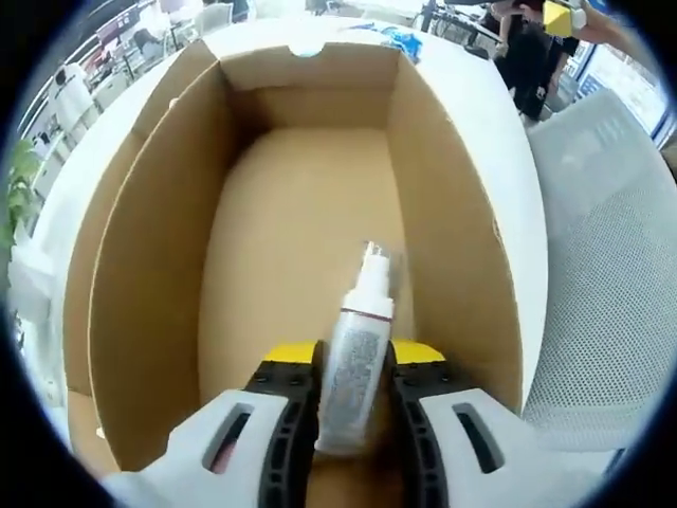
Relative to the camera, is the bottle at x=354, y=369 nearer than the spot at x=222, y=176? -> Yes.
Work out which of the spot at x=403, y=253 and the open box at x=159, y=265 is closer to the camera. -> The open box at x=159, y=265.
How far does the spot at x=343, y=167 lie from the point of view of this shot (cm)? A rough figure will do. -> ~18 centimeters.
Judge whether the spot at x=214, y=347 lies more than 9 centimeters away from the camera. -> Yes.
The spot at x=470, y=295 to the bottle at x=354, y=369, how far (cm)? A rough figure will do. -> ~6 centimeters.
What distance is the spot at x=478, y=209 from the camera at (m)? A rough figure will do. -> ~0.07 meters.
